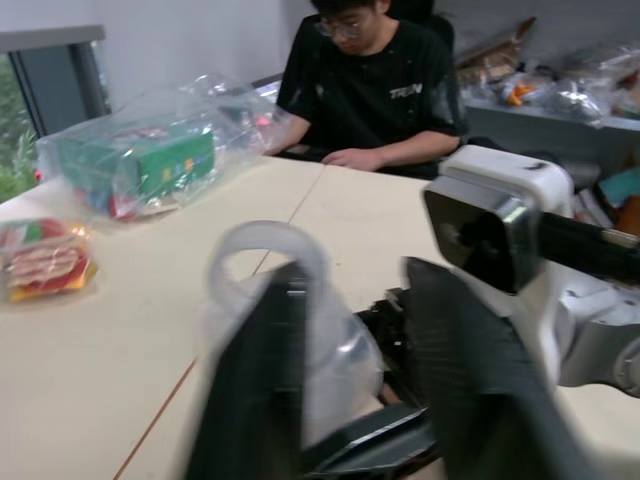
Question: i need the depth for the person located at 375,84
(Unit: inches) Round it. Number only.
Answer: 41

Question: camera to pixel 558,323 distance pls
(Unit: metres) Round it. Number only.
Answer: 0.18

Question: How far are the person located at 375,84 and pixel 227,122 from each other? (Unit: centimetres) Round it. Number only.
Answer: 56

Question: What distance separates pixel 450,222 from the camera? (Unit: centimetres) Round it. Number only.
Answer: 15

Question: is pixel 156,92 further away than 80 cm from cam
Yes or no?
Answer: no

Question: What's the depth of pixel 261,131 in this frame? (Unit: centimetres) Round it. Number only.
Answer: 66

